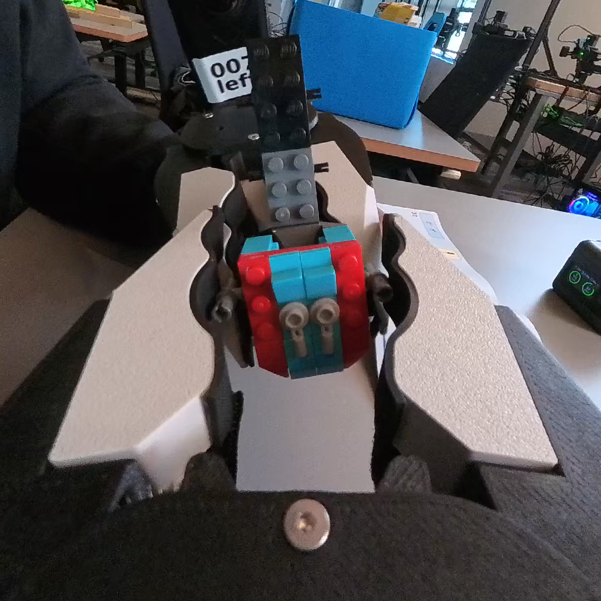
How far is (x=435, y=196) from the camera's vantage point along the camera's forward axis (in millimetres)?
551

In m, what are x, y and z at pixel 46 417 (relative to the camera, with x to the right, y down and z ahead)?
(-0.043, 0.019, 0.070)

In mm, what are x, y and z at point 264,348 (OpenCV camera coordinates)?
(-10, 12, 113)

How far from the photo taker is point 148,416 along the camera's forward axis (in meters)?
0.071

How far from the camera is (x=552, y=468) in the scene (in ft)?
0.212

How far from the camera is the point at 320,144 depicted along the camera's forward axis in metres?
0.181

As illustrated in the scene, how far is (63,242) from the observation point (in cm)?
30.0

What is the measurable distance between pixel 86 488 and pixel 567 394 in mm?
82

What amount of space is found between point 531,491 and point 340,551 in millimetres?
31

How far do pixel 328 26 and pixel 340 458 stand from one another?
42.82 inches

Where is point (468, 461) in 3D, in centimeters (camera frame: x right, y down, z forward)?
(2.7, 2.5, 6.6)

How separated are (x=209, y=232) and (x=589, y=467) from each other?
10.2 centimetres

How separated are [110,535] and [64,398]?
2.9cm

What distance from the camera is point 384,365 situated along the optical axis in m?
0.081

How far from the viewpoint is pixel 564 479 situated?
0.063 m

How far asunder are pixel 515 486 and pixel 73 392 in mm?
75

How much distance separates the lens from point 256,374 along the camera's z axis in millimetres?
245

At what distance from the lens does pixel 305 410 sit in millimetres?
233
